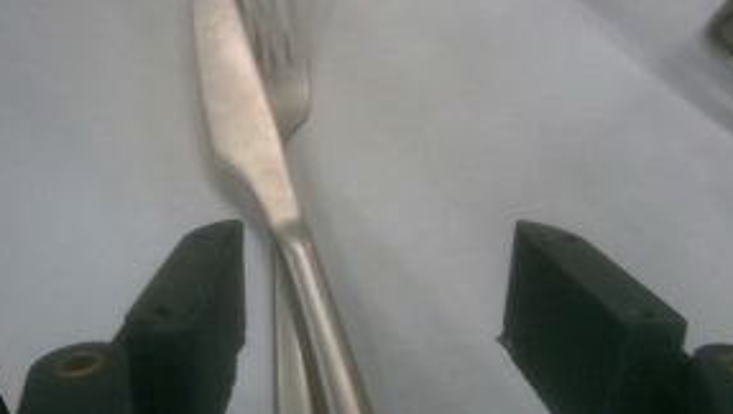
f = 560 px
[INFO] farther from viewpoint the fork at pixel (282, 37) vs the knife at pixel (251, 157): the fork
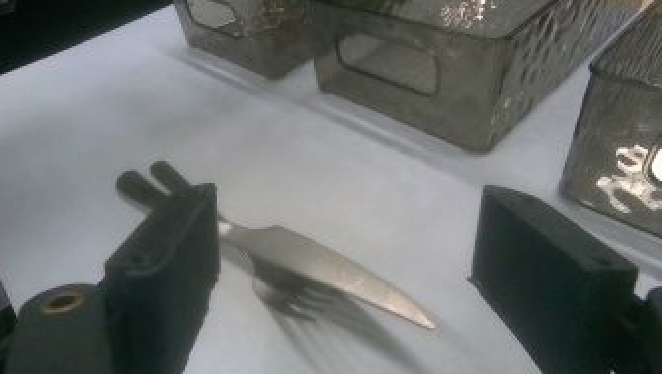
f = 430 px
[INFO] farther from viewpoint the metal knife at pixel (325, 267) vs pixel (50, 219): pixel (50, 219)
